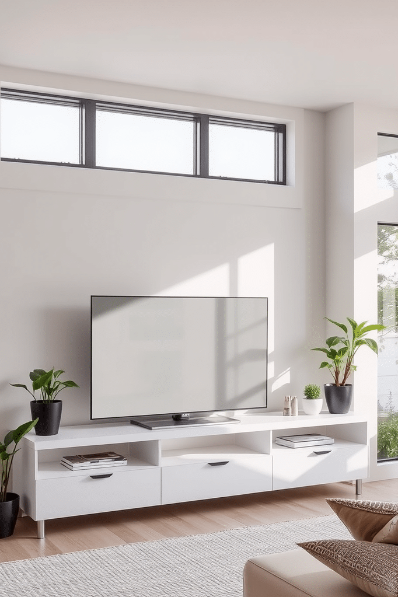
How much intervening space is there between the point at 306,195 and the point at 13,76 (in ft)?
7.58

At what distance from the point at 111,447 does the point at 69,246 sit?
1368 mm

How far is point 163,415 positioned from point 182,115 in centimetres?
213

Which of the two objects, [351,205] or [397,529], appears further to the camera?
[351,205]

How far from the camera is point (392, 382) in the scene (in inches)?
227

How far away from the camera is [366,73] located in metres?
4.86

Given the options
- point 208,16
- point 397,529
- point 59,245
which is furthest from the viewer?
point 59,245

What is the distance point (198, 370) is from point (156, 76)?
76.5 inches

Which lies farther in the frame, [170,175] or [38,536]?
[170,175]

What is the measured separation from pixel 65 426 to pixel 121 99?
2.21 m

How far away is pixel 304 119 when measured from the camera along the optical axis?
5722 mm

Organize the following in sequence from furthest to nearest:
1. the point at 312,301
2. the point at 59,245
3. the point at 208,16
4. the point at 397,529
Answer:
the point at 312,301 > the point at 59,245 > the point at 208,16 > the point at 397,529

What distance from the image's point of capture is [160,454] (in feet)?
14.9

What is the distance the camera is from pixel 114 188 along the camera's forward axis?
496 centimetres

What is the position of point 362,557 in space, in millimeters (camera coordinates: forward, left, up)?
(1941, -438, -691)

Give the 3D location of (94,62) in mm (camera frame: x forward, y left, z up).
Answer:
(4616, 638, 1440)

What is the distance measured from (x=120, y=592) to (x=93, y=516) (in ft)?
4.61

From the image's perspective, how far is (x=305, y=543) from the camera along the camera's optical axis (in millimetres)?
2124

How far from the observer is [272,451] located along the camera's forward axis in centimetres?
494

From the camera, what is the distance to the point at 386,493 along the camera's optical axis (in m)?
5.17

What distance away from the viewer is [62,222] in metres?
4.81

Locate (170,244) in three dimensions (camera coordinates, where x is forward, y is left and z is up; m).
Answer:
(5.16, 0.20, 0.37)

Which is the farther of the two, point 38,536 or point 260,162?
point 260,162
